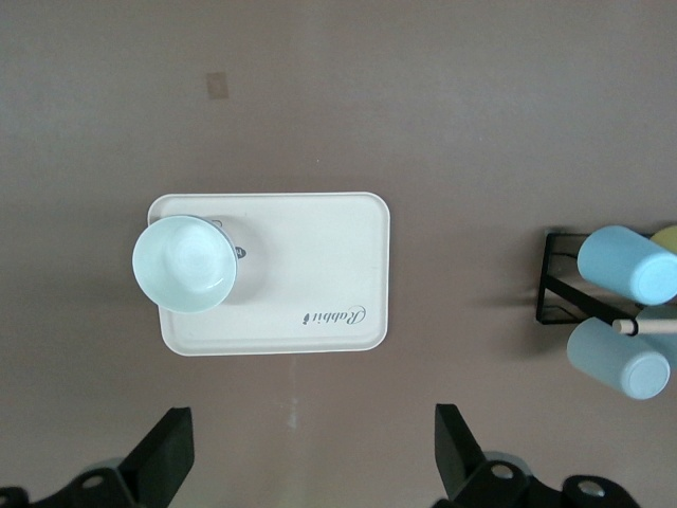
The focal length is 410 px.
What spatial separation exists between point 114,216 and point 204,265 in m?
0.130

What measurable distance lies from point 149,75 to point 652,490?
976mm

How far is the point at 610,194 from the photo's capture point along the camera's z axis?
55.0 cm

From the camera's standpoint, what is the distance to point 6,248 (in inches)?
20.42

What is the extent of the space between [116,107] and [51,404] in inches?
16.65

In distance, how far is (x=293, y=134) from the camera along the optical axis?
1.661 ft

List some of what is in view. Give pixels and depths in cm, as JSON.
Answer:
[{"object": "grey cup", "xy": [619, 361], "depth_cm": 43.9}, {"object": "light blue cup", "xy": [626, 266], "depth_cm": 42.5}, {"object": "tray", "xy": [317, 254], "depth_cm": 54.3}, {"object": "bowl", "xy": [183, 266], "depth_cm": 51.9}]

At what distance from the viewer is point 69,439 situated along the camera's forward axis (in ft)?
1.936

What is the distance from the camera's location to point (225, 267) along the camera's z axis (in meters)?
0.513

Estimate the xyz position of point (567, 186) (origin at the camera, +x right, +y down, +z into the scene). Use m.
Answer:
(0.302, -0.096, 0.544)

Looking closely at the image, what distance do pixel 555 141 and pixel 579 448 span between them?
0.482 meters

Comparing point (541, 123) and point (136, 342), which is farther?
point (136, 342)

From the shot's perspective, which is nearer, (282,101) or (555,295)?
(282,101)

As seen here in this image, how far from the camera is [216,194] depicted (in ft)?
1.691

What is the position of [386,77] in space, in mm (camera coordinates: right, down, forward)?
(54, -220, 496)

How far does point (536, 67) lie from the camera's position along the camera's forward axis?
19.83 inches

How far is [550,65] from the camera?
0.504m

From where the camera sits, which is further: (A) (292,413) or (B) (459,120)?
(A) (292,413)
